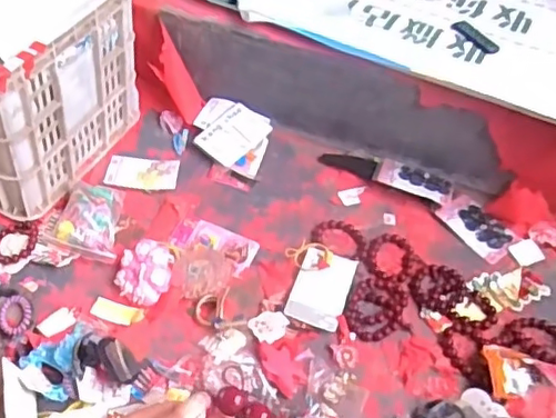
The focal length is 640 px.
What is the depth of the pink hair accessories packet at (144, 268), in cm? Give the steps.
Opposite edges: (154, 240), (134, 304)
True size ≈ 10.1 cm
Size in pixels = √((154 − 134)² + (304 − 240)²) = 67 px
Distance from the camera = focal length × true size ÷ size in pixels = 640 × 10.1 ÷ 67 = 96.5 cm
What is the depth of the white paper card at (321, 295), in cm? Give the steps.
Opposite edges: (335, 254), (311, 326)
True size ≈ 11.6 cm
Size in pixels = √((335 − 311)² + (326 − 254)²) = 76 px
Distance from the camera = focal length × true size ÷ size in pixels = 640 × 11.6 ÷ 76 = 97.7 cm
